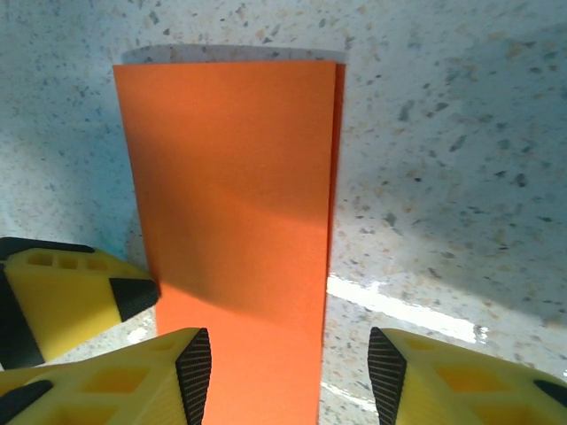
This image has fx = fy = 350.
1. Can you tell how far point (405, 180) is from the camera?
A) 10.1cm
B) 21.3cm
A) 10.1cm
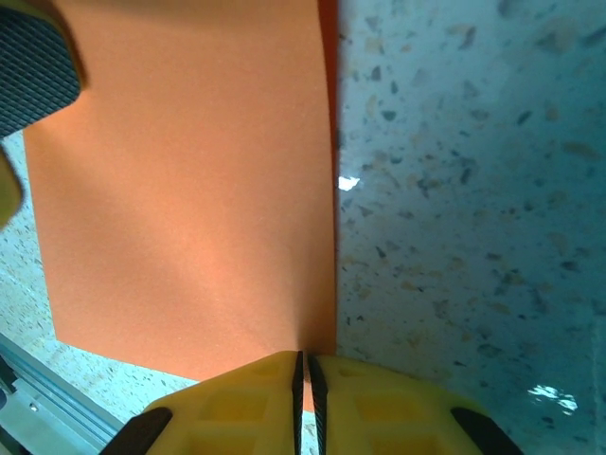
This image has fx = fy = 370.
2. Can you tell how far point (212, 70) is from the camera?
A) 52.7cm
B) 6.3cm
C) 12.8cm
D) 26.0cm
B) 6.3cm
